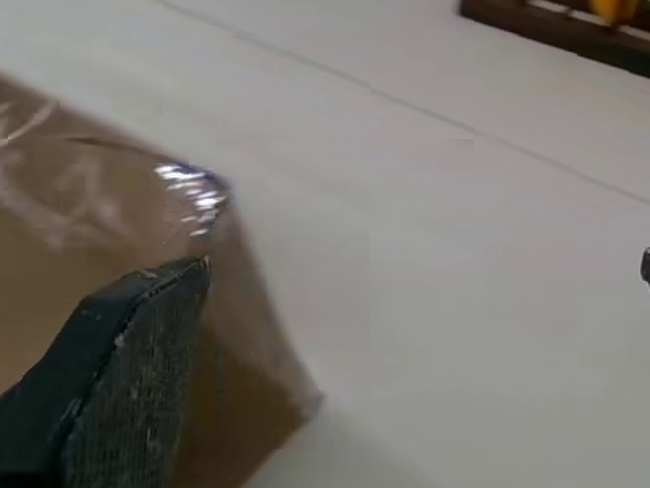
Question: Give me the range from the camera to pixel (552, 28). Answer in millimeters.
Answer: Roughly 485 mm from the viewpoint.

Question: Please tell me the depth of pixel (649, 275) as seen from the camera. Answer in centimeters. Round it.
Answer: That's 10 cm.

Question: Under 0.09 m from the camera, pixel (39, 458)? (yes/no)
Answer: Yes.

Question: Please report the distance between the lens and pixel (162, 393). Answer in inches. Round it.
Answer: 3 in from the camera.

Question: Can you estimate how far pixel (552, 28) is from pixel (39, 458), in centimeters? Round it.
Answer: Close to 51 cm.

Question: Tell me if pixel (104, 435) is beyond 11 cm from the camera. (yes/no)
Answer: No.

